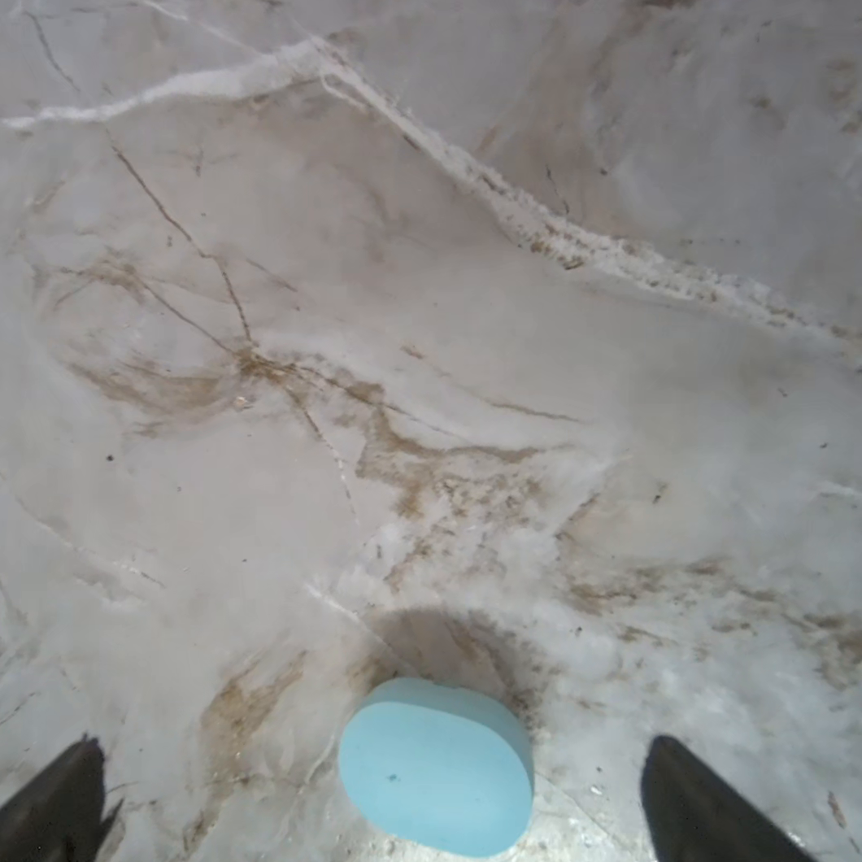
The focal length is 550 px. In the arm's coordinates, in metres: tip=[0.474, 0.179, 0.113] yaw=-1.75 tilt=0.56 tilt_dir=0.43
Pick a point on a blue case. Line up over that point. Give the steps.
Blue case: at (437, 769)
Going straight down, the gripper lands at: (469, 618)
Offset right in the image ≈ -0.005 m
Offset up in the image ≈ -0.036 m
Image right, in the arm's axes = (cos(yaw), sin(yaw)) = (cos(-1.75), sin(-1.75)) = (-0.178, -0.984)
Image up, in the arm's axes = (-sin(yaw), cos(yaw)) = (0.984, -0.178)
Move = offset right * image right + offset up * image up = -0.005 * (-0.178, -0.984) + (-0.036) * (0.984, -0.178) = (-0.035, 0.011) m
Target = tip + move = (0.474, 0.179) + (-0.035, 0.011) = (0.439, 0.190) m
Distance to move = sqrt((-0.035)^2 + 0.011^2) = 0.037 m
Lined up to begin with (within 0.02 m)? 0.037 >= 0.02, so no
